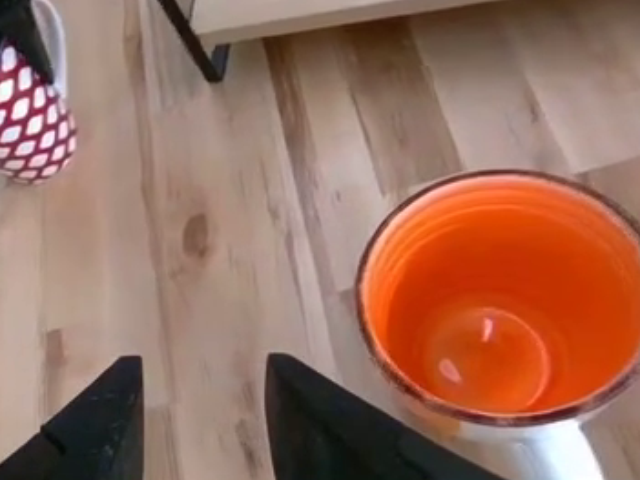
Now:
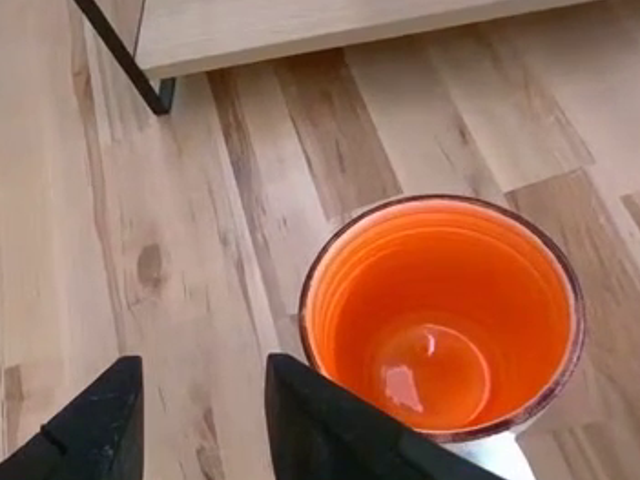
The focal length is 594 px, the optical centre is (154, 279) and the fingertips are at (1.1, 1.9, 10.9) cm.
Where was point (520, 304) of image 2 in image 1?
[592, 290]
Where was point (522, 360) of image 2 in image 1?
[590, 348]
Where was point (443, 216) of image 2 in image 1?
[514, 193]
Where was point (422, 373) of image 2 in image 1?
[477, 356]
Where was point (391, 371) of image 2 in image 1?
[444, 352]
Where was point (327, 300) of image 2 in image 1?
[382, 277]
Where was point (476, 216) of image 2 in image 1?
[551, 194]
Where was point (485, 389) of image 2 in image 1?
[545, 376]
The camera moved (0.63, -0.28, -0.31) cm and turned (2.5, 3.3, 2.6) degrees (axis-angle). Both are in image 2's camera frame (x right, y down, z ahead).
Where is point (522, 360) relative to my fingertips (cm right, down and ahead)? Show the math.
Match in image 1: (590, 348)
Lens distortion: small
Corrected for the turn = (590, 348) rotated by (-2.5, -3.3, -2.6) degrees = (545, 353)
Parallax in x = 545 − 522 = 23 px
Pixels from centre = 545 − 154 = 391 px
Depth = (focal length × move right − pixels from centre × move ahead) ÷ parallax = (594 × 0.63 − 391 × (-0.31)) ÷ 23 = (374.22 − (-121.21)) ÷ 23 = 495.43 ÷ 23 = 21.5 cm
Right of the camera ≈ 13.5 cm
Down from the camera ≈ 3.0 cm
Offset = (right, down, depth) − fingertips = (13.5, 3.0, 21.5) − (1.1, 1.9, 10.9) = (12.4, 1.1, 10.6) cm
Would closing now pinch that exact spot? no
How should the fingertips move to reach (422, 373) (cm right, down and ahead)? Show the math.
Match in image 1: (477, 356)
Lens distortion: small
Corrected for the turn = (477, 356) rotated by (-2.5, -3.3, -2.6) degrees = (439, 366)
Parallax in x = 439 − 422 = 17 px
Pixels from centre = 439 − 154 = 285 px
Depth = (focal length × move right − pixels from centre × move ahead) ÷ parallax = (594 × 0.63 − 285 × (-0.31)) ÷ 17 = (374.22 − (-88.35)) ÷ 17 = 462.57 ÷ 17 = 27.2 cm
Right of the camera = (x − centre x) × depth ÷ focal length = (422 − 154) × 27.2 ÷ 594 = 12.3 cm
Down from the camera = (y − centre y) × depth ÷ focal length = (373 − 279) × 27.2 ÷ 594 = 4.3 cm
Offset = (right, down, depth) − fingertips = (12.3, 4.3, 27.2) − (1.1, 1.9, 10.9) = (11.2, 2.4, 16.3) cm
Would closing now pinch that exact spot? no
